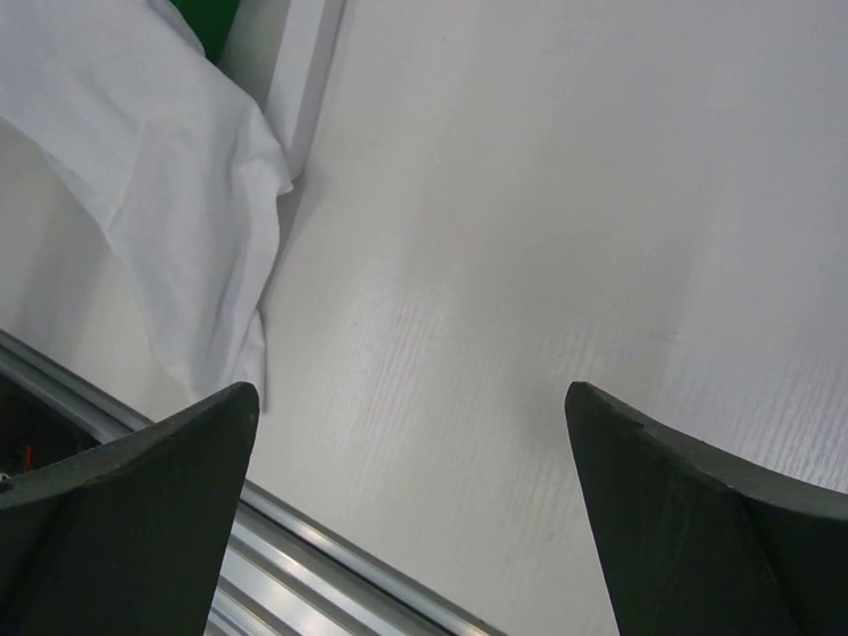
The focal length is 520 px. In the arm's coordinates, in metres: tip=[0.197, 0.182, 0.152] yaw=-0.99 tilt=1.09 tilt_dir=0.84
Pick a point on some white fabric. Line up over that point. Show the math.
White fabric: at (168, 155)
Going straight down, the gripper lands at: (531, 399)
Error right in the image ≈ -0.220 m
Error up in the image ≈ 0.157 m
Image right, in the arm's axes = (cos(yaw), sin(yaw)) = (cos(-0.99), sin(-0.99)) = (0.549, -0.836)
Image up, in the arm's axes = (-sin(yaw), cos(yaw)) = (0.836, 0.549)
Move = error right × image right + error up × image up = -0.220 × (0.549, -0.836) + 0.157 × (0.836, 0.549) = (0.010, 0.270) m
Target = tip + move = (0.197, 0.182) + (0.010, 0.270) = (0.207, 0.452) m
Length of the move = √(0.010² + 0.270²) = 0.270 m
Lined up before moving (within 0.02 m)? 0.270 ≥ 0.02, so no
